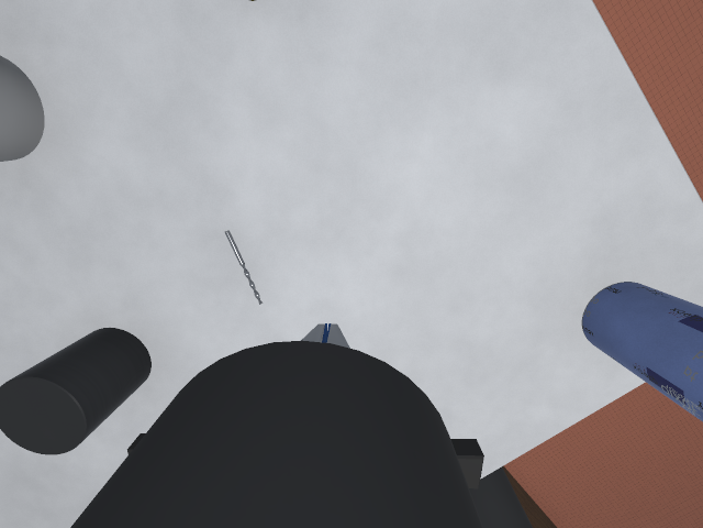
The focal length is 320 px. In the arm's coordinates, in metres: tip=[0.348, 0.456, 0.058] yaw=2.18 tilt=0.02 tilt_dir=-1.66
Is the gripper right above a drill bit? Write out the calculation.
Drill bit: at (242, 264)
Going straight down, the gripper lands at: (338, 276)
Gap right in the image: about -0.068 m
Gap up in the image: about 0.008 m
Image right, in the arm's axes = (cos(yaw), sin(yaw)) = (cos(2.18), sin(2.18)) = (-0.572, 0.820)
Image up, in the arm's axes = (-sin(yaw), cos(yaw)) = (-0.820, -0.572)
Move = gap right * image right + gap up * image up = -0.068 * (-0.572, 0.820) + 0.008 * (-0.820, -0.572) = (0.032, -0.060) m
New position = tip + move = (0.348, 0.456) + (0.032, -0.060) = (0.380, 0.396) m
Distance to move = sqrt(0.032^2 + (-0.060)^2) = 0.068 m
Lined up (within 0.02 m)? 0.068 >= 0.02, so no
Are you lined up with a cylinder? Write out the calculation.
Cylinder: at (73, 391)
Going straight down, the gripper lands at: (338, 276)
Gap right in the image: about -0.150 m
Gap up in the image: about -0.055 m
Image right, in the arm's axes = (cos(yaw), sin(yaw)) = (cos(2.18), sin(2.18)) = (-0.572, 0.820)
Image up, in the arm's axes = (-sin(yaw), cos(yaw)) = (-0.820, -0.572)
Move = gap right * image right + gap up * image up = -0.150 * (-0.572, 0.820) + (-0.055) * (-0.820, -0.572) = (0.131, -0.092) m
New position = tip + move = (0.348, 0.456) + (0.131, -0.092) = (0.479, 0.364) m
Distance to move = sqrt(0.131^2 + (-0.092)^2) = 0.160 m
Lined up (within 0.02 m)? 0.160 >= 0.02, so no
